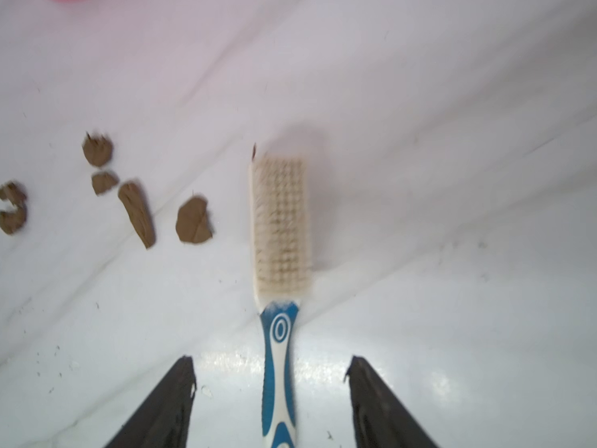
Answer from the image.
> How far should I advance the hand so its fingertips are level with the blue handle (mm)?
72
